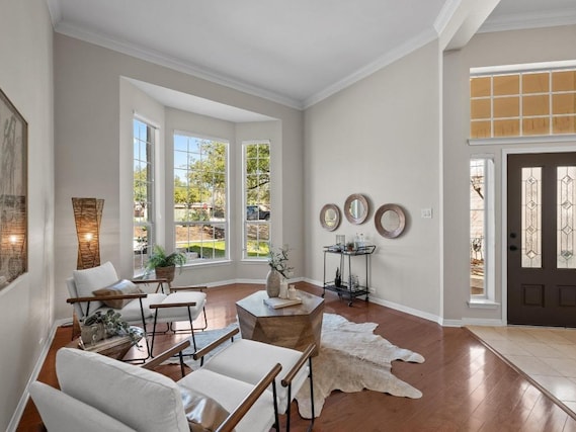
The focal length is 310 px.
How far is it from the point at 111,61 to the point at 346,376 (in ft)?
15.2

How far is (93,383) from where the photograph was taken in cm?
110

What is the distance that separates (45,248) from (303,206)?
4193mm

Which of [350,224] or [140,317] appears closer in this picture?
[140,317]

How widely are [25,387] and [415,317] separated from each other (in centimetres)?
400

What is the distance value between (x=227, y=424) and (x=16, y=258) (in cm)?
183

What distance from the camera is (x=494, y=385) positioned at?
7.93 ft

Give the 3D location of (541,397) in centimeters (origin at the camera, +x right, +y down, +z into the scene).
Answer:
(185, 132, 226)

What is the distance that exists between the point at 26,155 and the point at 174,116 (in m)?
3.34

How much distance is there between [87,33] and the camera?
3.92 meters

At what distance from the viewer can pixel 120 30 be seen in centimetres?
395

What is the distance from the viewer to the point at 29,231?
245cm

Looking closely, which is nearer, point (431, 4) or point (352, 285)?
point (431, 4)

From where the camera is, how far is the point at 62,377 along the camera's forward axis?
1.17 meters

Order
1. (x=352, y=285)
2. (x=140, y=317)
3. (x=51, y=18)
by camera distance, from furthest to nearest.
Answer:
(x=352, y=285) → (x=51, y=18) → (x=140, y=317)

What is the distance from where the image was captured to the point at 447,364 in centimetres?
276

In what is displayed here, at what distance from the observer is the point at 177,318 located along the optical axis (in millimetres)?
3052

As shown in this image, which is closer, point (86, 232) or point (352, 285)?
point (86, 232)

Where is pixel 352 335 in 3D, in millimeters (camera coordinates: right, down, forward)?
(708, 1303, 3402)

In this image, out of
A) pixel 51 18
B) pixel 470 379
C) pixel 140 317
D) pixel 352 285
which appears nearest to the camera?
pixel 470 379

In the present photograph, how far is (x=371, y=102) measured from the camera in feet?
15.8

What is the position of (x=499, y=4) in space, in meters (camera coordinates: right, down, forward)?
(2.37, -2.37, 3.47)

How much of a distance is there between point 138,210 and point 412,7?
4553 mm
